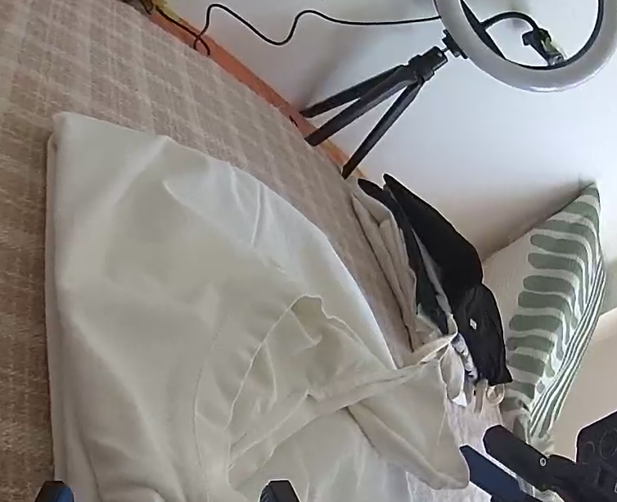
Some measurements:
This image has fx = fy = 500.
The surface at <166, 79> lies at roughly 36.5 centimetres from the camera.
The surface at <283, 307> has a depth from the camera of 19.9 centimetres.
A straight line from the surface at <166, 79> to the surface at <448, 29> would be 35.9 centimetres long.
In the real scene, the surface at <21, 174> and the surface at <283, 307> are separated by 12.5 centimetres, point to point.
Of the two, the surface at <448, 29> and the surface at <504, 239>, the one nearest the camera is the surface at <448, 29>.
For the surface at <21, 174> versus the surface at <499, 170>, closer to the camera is the surface at <21, 174>.
